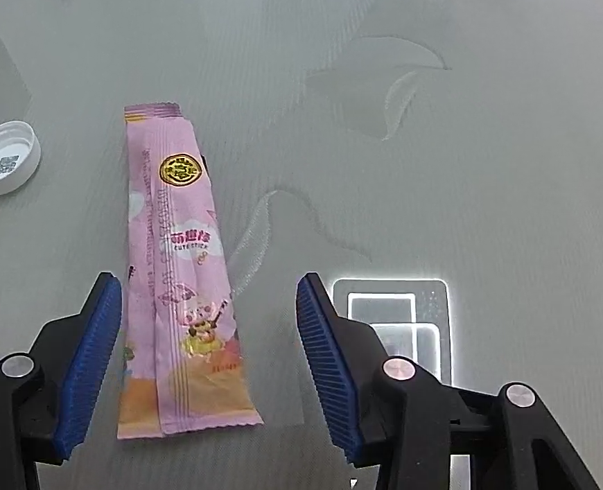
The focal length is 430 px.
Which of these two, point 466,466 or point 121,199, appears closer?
point 466,466

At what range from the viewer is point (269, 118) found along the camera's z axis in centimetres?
18.7

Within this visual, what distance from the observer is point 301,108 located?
191 mm

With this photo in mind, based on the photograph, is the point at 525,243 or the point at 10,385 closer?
the point at 10,385

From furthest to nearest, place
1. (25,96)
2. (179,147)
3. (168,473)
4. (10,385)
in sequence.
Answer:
1. (25,96)
2. (179,147)
3. (168,473)
4. (10,385)

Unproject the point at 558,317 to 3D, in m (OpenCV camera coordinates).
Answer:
(0.103, 0.031, 0.145)

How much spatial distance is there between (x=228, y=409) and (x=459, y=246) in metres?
0.103

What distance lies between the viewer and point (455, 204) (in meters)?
0.168

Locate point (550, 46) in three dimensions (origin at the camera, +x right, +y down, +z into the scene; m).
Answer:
(0.176, -0.120, 0.228)

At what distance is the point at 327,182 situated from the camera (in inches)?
6.73

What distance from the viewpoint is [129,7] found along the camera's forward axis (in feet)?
0.786

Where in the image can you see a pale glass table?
(448, 48)

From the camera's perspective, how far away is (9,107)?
192 mm

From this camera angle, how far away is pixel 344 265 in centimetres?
15.4

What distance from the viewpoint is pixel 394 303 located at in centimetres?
14.8

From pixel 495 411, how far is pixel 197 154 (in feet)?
0.421

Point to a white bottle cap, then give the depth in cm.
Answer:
[3, 156], 16.4 cm

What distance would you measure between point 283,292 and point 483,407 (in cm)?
8.4

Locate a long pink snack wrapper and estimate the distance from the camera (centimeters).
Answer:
[181,269], 12.7 centimeters

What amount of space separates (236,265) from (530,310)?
0.376ft
